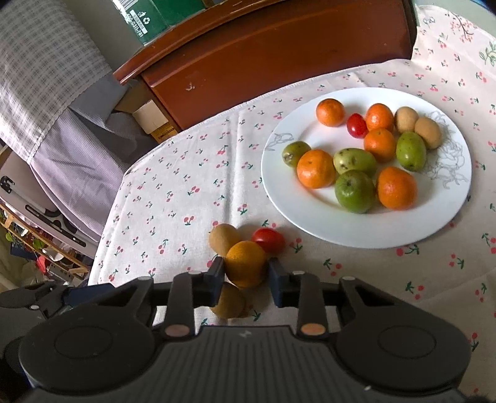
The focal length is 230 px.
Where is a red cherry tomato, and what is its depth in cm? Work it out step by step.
Pixel: (267, 239)
Opposite edges: (258, 229), (282, 251)
Size in pixels = √((282 − 258)² + (251 − 229)²) = 33 px
Physical size ≈ 2.5 cm
Distance from the camera = focal length × physical size ÷ size in pixels = 230 × 2.5 ÷ 33 = 17.4 cm
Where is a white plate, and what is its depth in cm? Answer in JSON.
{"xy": [356, 238], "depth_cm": 14.1}
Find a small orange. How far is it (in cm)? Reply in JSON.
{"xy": [246, 263], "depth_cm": 13.4}
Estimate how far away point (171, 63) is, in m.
0.282
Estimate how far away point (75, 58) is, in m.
0.364
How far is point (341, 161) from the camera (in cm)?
15.9
